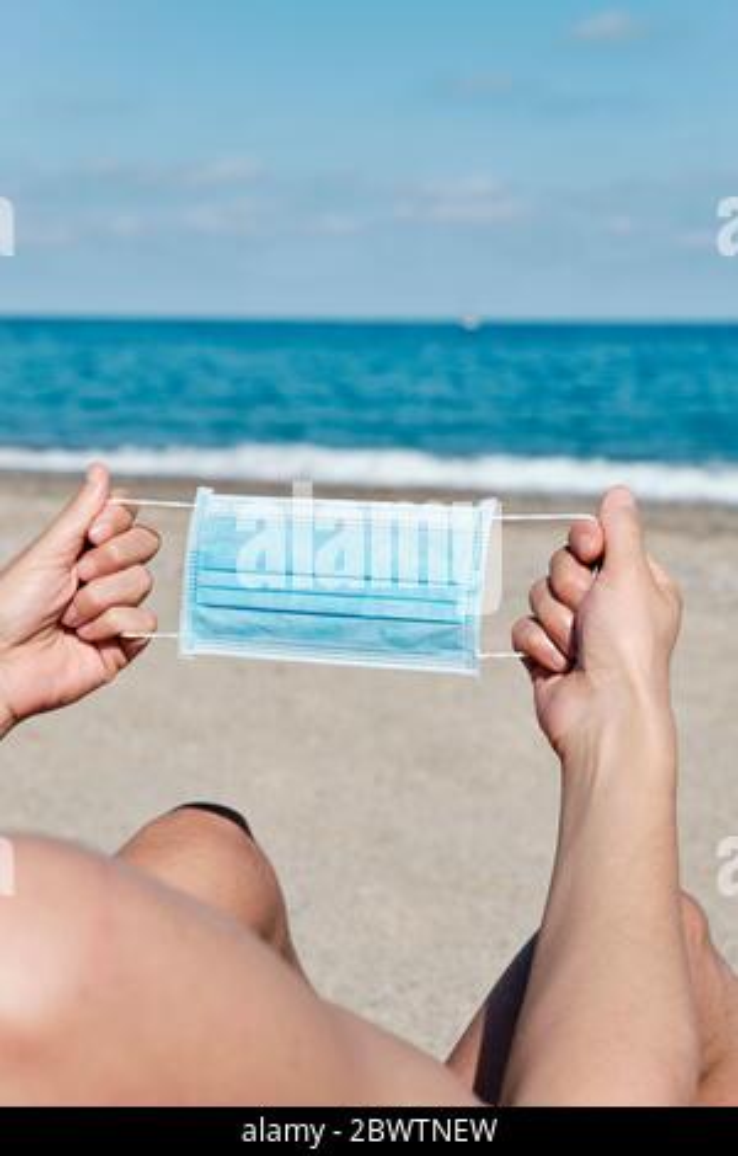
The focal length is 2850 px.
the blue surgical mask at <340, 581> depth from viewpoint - 62.2 inches
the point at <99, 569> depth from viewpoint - 63.4 inches
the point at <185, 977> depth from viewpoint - 45.7 inches
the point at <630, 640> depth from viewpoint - 56.4 inches
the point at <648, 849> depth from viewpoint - 53.0 inches
